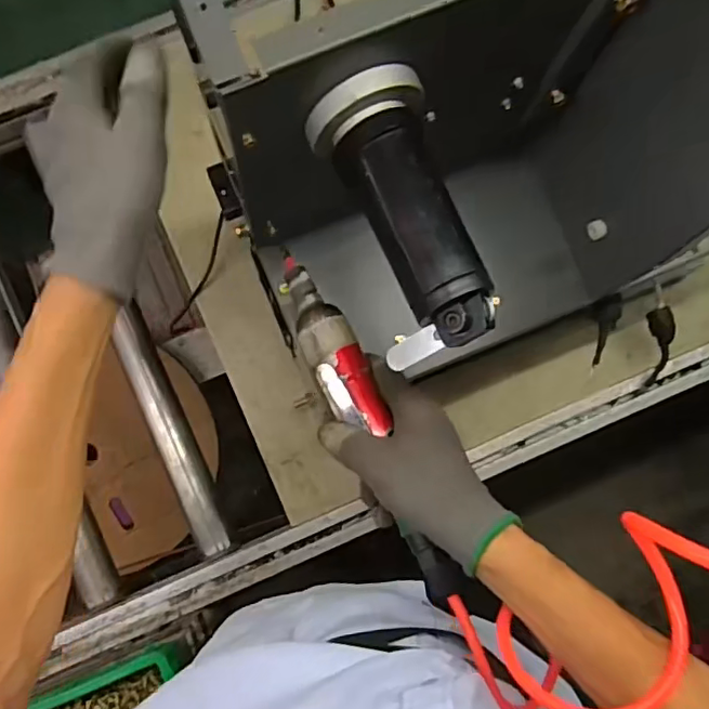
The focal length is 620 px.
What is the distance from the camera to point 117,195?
1.124 feet

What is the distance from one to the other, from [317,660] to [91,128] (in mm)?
355

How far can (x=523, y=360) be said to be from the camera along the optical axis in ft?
2.408

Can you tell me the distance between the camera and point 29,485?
33.6 cm

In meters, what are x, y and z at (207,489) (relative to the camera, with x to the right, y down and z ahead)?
(-0.181, 0.168, 0.740)

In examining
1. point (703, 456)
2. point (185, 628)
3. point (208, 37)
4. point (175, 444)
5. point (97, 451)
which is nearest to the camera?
point (208, 37)

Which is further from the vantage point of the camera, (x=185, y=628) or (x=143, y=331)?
(x=143, y=331)

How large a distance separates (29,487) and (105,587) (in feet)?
1.425

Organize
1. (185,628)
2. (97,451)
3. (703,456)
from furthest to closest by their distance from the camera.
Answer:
(703,456)
(97,451)
(185,628)

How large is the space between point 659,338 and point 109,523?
0.795 meters

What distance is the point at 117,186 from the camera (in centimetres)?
34.2

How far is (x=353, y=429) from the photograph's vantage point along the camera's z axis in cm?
43.0

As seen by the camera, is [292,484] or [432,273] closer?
[432,273]

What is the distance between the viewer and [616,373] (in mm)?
770

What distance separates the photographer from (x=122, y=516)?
3.034 ft

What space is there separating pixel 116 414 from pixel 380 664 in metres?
0.668

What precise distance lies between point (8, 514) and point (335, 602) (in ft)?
0.901

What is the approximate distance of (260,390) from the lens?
738mm

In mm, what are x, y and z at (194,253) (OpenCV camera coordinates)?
(-189, -115, 725)

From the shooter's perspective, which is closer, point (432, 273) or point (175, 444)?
point (432, 273)

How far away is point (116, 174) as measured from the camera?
1.120 ft

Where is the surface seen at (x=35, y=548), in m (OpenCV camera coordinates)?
(-0.182, 0.111, 0.336)

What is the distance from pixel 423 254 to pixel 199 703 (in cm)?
29.1
